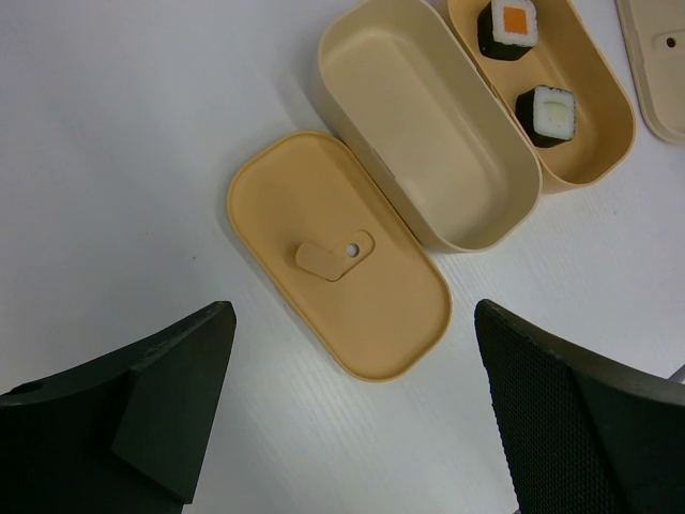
Input: Figure out the distance from the fingertips to the lid at pixel (307, 211). In centimeters, please. Leave out the unit.
Output: 16.0
